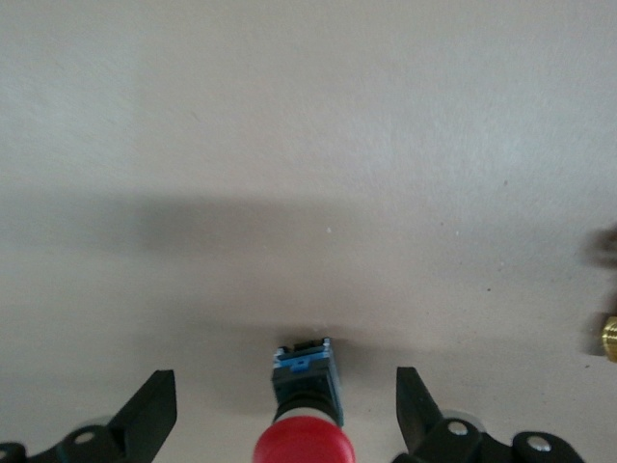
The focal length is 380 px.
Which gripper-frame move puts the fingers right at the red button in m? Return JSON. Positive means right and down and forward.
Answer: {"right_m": 0.006, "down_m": 0.007, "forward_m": -0.033}
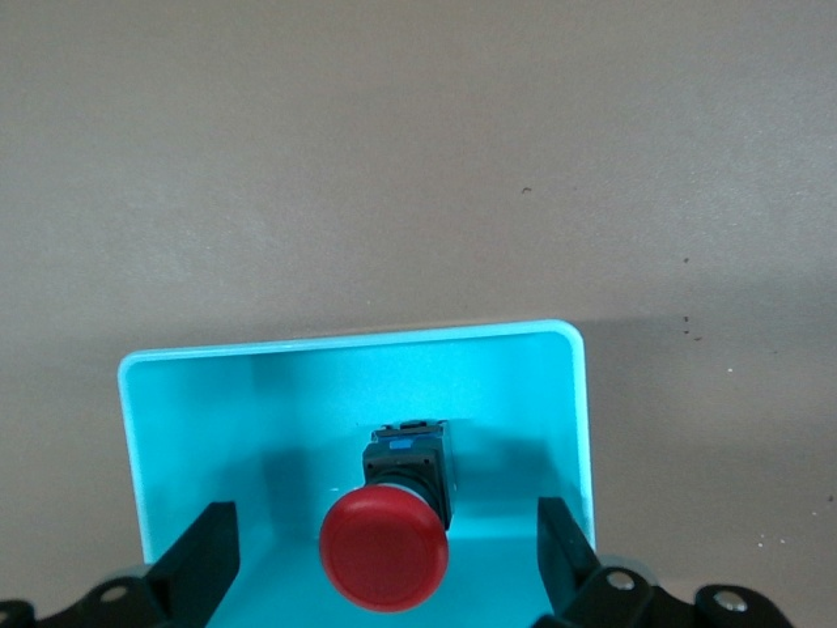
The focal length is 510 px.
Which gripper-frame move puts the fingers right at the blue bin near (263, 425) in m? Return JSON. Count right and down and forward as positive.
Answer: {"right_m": -0.059, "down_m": -0.011, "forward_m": 0.058}
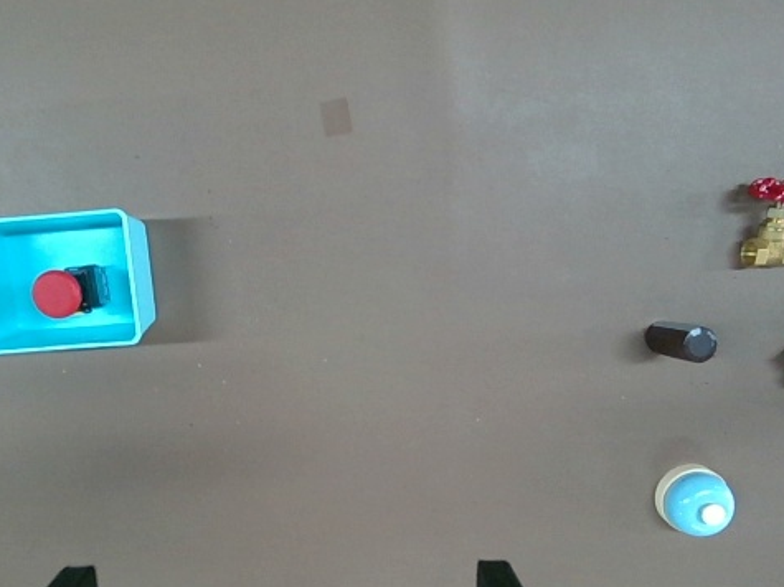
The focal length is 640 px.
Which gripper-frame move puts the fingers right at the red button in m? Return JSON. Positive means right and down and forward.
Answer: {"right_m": -0.205, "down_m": -0.070, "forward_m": 0.340}
